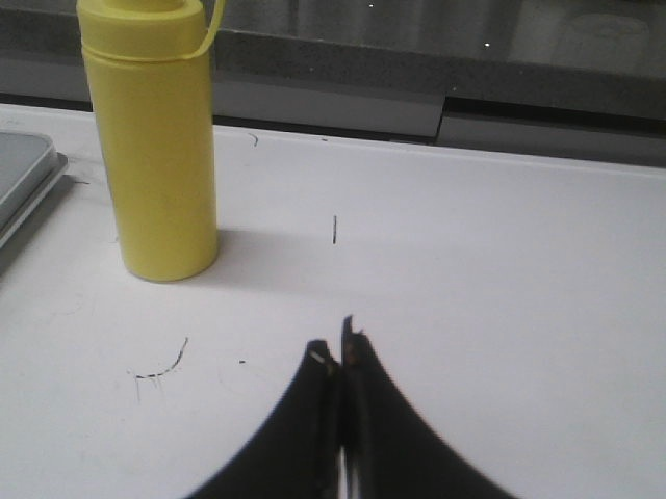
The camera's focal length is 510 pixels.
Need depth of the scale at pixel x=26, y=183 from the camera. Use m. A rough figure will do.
0.35m
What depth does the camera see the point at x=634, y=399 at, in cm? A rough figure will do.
29cm
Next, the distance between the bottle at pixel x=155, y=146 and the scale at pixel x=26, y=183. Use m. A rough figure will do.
0.14m
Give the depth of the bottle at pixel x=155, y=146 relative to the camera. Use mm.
272mm
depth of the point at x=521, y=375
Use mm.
298mm
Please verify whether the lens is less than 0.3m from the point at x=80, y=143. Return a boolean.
False
